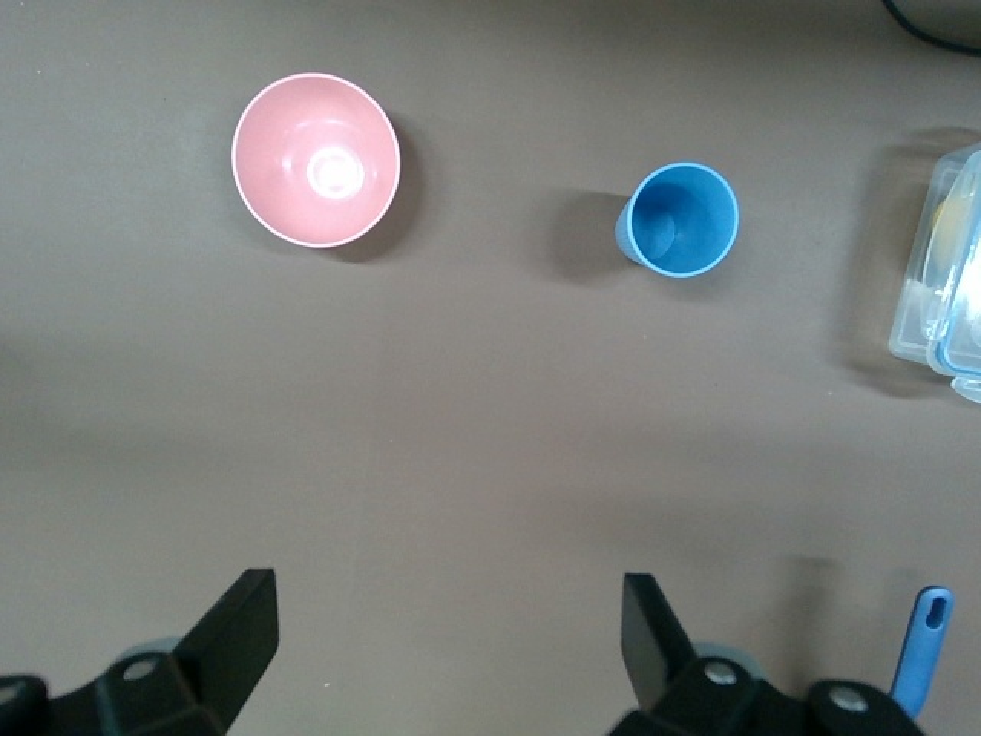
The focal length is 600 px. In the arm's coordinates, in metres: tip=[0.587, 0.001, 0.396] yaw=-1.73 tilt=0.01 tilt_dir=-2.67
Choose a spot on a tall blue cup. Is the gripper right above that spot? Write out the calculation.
Tall blue cup: at (679, 221)
Where the gripper would land: (475, 380)
Offset right in the image: about 0.185 m
Offset up in the image: about 0.143 m
Image right, in the arm's axes = (cos(yaw), sin(yaw)) = (cos(-1.73), sin(-1.73)) = (-0.159, -0.987)
Image up, in the arm's axes = (-sin(yaw), cos(yaw)) = (0.987, -0.159)
Move = offset right * image right + offset up * image up = 0.185 * (-0.159, -0.987) + 0.143 * (0.987, -0.159) = (0.112, -0.205) m
Target = tip + move = (0.587, 0.001) + (0.112, -0.205) = (0.699, -0.204) m
Length of the move = sqrt(0.112^2 + (-0.205)^2) = 0.234 m
Lined up (within 0.02 m)? 0.234 >= 0.02, so no
